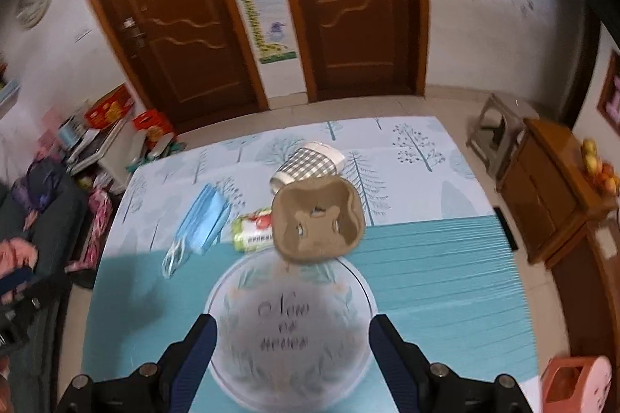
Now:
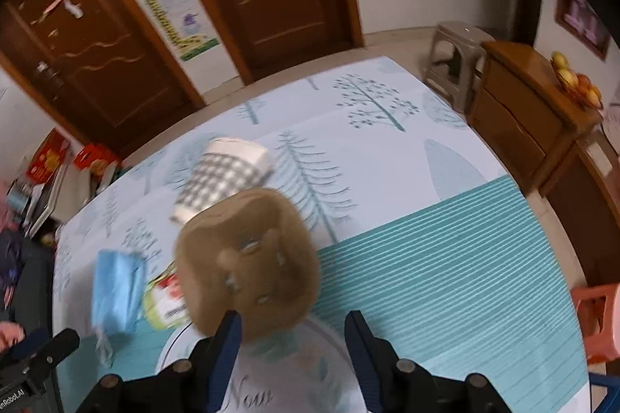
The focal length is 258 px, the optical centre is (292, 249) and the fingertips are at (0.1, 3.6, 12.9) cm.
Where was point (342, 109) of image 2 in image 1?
[394, 147]
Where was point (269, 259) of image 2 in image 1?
[328, 224]
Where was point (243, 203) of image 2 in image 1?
[327, 182]
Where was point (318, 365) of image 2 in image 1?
[346, 293]
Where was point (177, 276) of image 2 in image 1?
[268, 215]
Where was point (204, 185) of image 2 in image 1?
[301, 166]
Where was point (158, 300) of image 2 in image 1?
[244, 229]
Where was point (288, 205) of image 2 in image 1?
[355, 192]
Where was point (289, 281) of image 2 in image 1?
[339, 239]
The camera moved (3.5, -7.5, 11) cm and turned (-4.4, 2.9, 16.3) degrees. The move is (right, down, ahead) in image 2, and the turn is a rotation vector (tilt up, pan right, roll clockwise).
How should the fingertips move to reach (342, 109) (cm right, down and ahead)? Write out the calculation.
Same point in image 1: (394, 147)
Lens distortion: too large to triangulate
Depth by eye: about 26.1 cm
Right of the camera: about 5.7 cm
Down from the camera: about -16.1 cm
From the fingertips = (right, down, depth) - fingertips = (5.7, -16.1, 26.1) - (0.1, 3.6, 12.9) = (5.6, -19.7, 13.2) cm
Between the fingers? no
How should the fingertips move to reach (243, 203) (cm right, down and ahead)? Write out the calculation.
Same point in image 1: (327, 182)
Lens distortion: small
Corrected for the turn = (327, 182) rotated by (4.4, -2.9, -16.3) degrees = (291, 155)
Disparity in x = 291 - 243 = 48 px
Pixels from centre = 291 - 292 = -1 px
Depth = (focal length * move right - pixels from centre * move ahead) / disparity = (258 * 3.5 - (-1) * 11) / 48 = (903 - (-11)) / 48 = 914 / 48 = 19.0 cm
Right of the camera = (x - centre x) * depth / focal length = (243 - 292) * 19.0 / 258 = -3.6 cm
Down from the camera = (y - centre y) * depth / focal length = (203 - 249) * 19.0 / 258 = -3.4 cm
From the fingertips = (right, down, depth) - fingertips = (-3.6, -3.4, 19.0) - (0.1, 3.6, 12.9) = (-3.7, -7.0, 6.1) cm
Between the fingers? no
